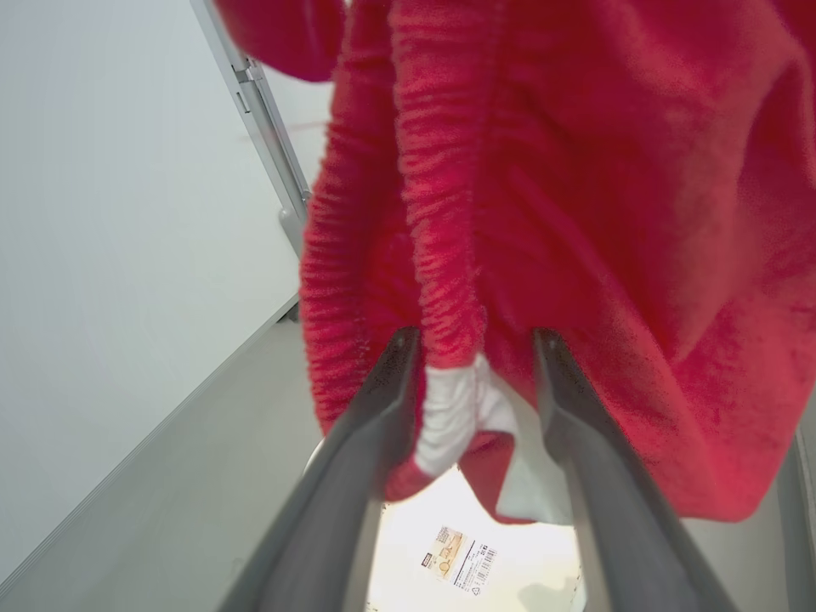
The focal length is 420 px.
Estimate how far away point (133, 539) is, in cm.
59.2
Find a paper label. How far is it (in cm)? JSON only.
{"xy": [459, 558], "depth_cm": 49.2}
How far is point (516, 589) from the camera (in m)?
0.453
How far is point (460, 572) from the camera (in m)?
0.478
